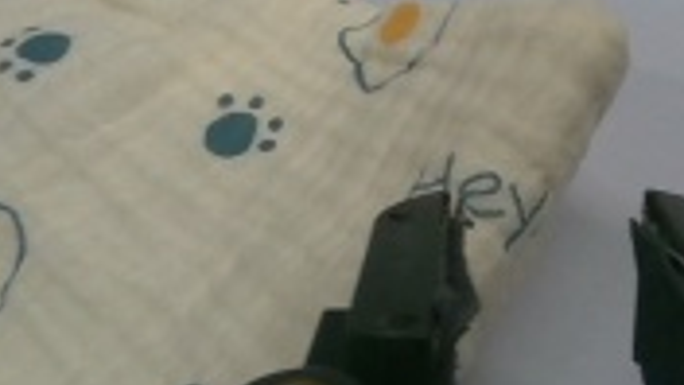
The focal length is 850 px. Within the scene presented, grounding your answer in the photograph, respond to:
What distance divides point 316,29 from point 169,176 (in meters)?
0.045

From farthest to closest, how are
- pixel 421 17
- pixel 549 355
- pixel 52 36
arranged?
pixel 52 36 > pixel 421 17 > pixel 549 355

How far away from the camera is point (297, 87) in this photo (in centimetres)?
18.5

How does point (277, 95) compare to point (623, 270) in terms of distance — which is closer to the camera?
point (623, 270)

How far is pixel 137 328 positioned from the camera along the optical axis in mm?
161

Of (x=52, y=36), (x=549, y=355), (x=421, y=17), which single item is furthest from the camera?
(x=52, y=36)

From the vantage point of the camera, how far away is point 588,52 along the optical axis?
0.127m

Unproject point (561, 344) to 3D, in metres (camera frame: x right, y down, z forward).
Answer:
(0.040, 0.027, 0.148)

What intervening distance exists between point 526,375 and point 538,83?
5.2 centimetres

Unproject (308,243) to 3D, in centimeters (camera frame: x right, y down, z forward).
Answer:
(-0.6, 1.0, 16.4)

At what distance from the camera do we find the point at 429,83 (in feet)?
0.528

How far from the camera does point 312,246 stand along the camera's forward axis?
163 mm

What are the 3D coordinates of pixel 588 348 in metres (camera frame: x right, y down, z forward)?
(0.045, 0.028, 0.147)

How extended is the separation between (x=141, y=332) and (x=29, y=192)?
4.4 cm

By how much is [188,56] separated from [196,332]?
0.224ft

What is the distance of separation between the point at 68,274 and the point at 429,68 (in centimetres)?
8.0

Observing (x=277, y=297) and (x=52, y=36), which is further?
(x=52, y=36)

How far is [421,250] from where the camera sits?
9.0 centimetres

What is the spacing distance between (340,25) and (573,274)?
7.6 centimetres

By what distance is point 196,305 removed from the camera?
6.36 inches

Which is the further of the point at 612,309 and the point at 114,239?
the point at 114,239

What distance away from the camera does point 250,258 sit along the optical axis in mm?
166

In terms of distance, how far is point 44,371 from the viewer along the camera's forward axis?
163 mm
